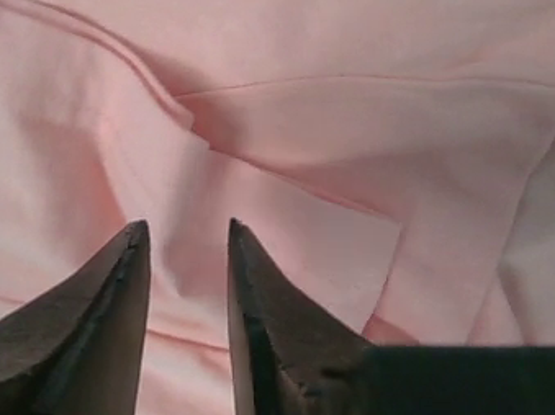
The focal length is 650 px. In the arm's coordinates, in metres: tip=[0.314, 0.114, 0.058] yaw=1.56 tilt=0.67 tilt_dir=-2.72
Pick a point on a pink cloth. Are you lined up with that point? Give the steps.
Pink cloth: at (383, 17)
Going straight down, the gripper lands at: (229, 195)
Gap right in the image ≈ 0.038 m
Gap up in the image ≈ 0.049 m
Image right, in the arm's axes = (cos(yaw), sin(yaw)) = (cos(1.56), sin(1.56)) = (0.011, 1.000)
Image up, in the arm's axes = (-sin(yaw), cos(yaw)) = (-1.000, 0.011)
Move = gap right · image right + gap up · image up = 0.038 · (0.011, 1.000) + 0.049 · (-1.000, 0.011) = (-0.049, 0.039) m
New position = tip + move = (0.314, 0.114) + (-0.049, 0.039) = (0.265, 0.153) m
Distance to move = √((-0.049)² + 0.039²) = 0.063 m
Lined up (within 0.02 m)? 0.063 ≥ 0.02, so no
